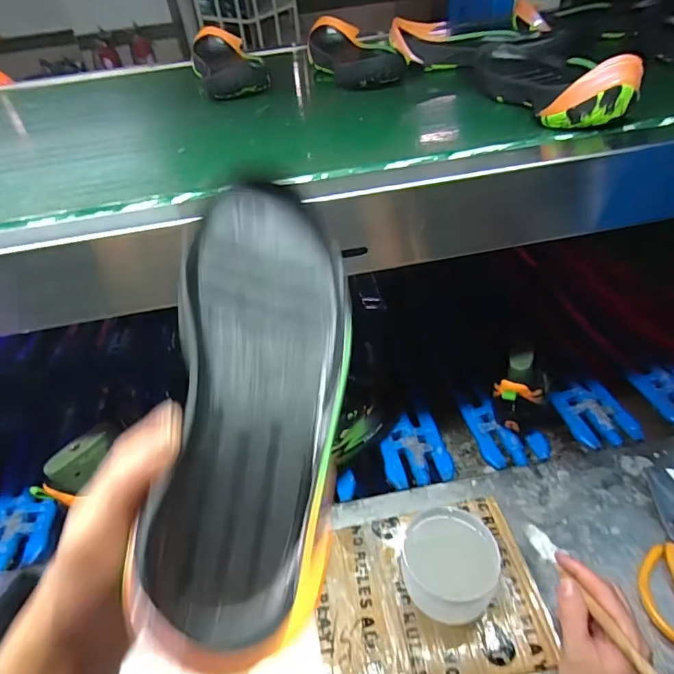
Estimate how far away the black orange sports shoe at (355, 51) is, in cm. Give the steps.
Edge pixels: (307, 40), (403, 75)
True size across the view ≈ 15.2 cm
Size in the image = sqrt((403 - 307)^2 + (75 - 40)^2) = 102 px
Focal length ≈ 470 px
Distance from the camera = focal length * true size / size in the image = 470 * 15.2 / 102 = 70.0 cm
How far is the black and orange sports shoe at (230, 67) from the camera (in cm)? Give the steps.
Edge pixels: (192, 69), (267, 69)
True size across the view ≈ 11.6 cm
Size in the image = 267 - 192 = 75 px
Distance from the camera = focal length * true size / size in the image = 470 * 11.6 / 75 = 72.7 cm
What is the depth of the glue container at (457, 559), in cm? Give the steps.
Edge pixels: (450, 507), (450, 625)
True size across the view ≈ 12.1 cm
Size in the image = 625 - 507 = 118 px
Distance from the camera = focal length * true size / size in the image = 470 * 12.1 / 118 = 48.2 cm
